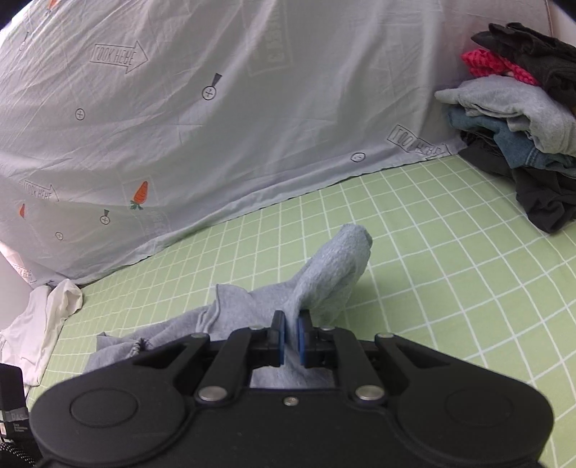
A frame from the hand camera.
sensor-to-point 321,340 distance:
0.098 meters.
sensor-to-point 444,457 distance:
0.032 meters.
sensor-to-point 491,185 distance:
0.322 meters.
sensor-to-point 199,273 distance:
0.434 meters.
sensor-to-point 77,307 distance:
0.532 meters.
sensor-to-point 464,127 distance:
0.335 meters.
